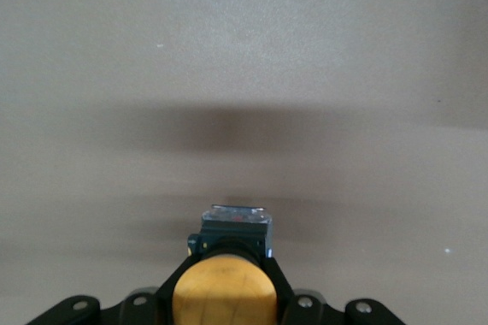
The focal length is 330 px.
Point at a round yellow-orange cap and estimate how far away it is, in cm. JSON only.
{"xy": [225, 305], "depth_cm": 11.9}
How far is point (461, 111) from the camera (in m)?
0.211
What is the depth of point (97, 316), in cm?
11.1
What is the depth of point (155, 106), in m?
0.208
